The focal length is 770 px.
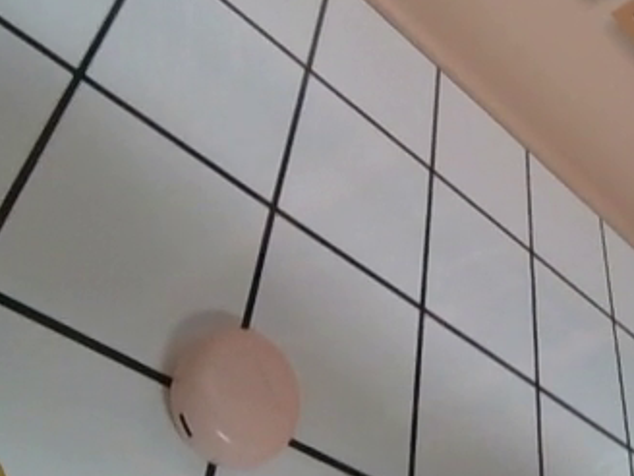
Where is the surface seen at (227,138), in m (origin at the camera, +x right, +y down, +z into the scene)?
(-0.040, -0.045, 0.347)

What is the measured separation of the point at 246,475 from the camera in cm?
28.2

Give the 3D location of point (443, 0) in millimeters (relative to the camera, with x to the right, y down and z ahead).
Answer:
(87, -163, 517)

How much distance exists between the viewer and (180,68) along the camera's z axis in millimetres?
346

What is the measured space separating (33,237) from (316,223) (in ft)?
0.457

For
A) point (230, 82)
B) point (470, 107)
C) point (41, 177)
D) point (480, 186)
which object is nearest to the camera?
point (41, 177)

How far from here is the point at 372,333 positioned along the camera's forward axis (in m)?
0.360

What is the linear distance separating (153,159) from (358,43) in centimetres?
19.2

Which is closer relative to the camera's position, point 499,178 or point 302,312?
point 302,312

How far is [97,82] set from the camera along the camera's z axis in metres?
0.311

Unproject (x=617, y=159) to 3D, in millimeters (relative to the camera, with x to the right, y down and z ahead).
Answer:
(244, -64, 603)

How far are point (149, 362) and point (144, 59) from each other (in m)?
0.134

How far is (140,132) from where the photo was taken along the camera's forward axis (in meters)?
0.315

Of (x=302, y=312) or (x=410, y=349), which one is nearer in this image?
(x=302, y=312)

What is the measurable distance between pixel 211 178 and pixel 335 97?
0.379ft

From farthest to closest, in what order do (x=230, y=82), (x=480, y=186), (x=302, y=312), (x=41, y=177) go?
1. (x=480, y=186)
2. (x=230, y=82)
3. (x=302, y=312)
4. (x=41, y=177)

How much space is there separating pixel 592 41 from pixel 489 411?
0.282 metres

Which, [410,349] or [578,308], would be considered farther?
[578,308]

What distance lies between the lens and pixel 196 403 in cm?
26.1

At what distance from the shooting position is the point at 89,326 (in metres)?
0.265

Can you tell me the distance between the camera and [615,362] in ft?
1.702

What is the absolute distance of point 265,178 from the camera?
354mm

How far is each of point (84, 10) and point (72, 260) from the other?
0.373 ft
